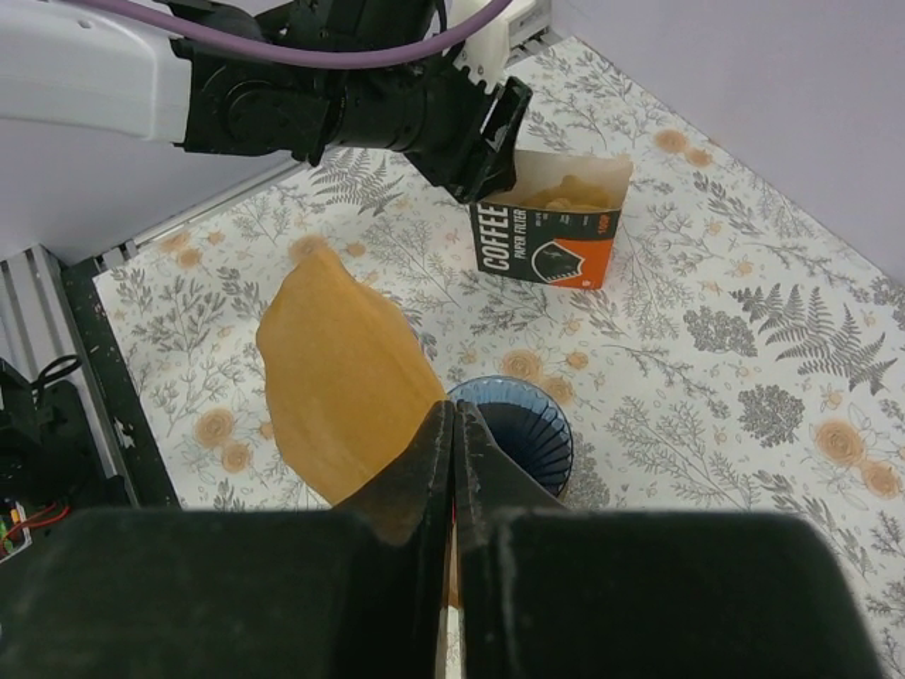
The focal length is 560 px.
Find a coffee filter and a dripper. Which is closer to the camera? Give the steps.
Coffee filter: at (340, 368), depth ≈ 16.5 cm
Dripper: at (535, 422), depth ≈ 37.1 cm
Comparison: 16.5 < 37.1
Answer: coffee filter
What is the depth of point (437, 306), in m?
0.582
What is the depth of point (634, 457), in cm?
49.2
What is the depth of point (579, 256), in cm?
52.7
